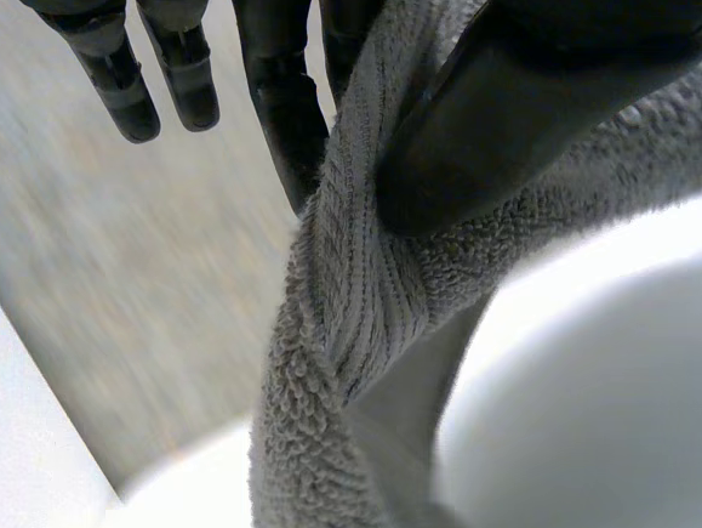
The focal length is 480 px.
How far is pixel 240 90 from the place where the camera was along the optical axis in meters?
0.606

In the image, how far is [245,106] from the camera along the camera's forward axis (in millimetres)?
610

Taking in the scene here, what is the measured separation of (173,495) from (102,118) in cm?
46.3

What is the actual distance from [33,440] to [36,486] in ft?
0.173

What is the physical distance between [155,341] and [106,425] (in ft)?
0.422

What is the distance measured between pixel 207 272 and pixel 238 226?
0.238 feet

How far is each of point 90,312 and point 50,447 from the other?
0.530ft

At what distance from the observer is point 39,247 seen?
57.6cm

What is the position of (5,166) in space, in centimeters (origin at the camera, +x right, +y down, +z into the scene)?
(-41.7, -11.7, 55.8)

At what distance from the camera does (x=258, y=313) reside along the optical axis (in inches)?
25.28

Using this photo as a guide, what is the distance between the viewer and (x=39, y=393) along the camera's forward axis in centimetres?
55.5

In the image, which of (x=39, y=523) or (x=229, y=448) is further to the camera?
(x=229, y=448)

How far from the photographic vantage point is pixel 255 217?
62.8 cm

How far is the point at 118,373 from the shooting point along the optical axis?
612mm

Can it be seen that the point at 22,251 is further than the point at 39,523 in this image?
Yes

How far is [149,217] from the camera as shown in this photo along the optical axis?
60.0 cm

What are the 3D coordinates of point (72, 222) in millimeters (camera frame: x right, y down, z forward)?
(-348, -51, 581)

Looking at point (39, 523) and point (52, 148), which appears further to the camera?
point (52, 148)

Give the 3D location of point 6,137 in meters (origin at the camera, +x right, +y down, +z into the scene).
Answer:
(-0.413, -0.151, 0.554)

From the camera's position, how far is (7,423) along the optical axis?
1.567 feet

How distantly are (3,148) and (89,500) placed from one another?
431 mm
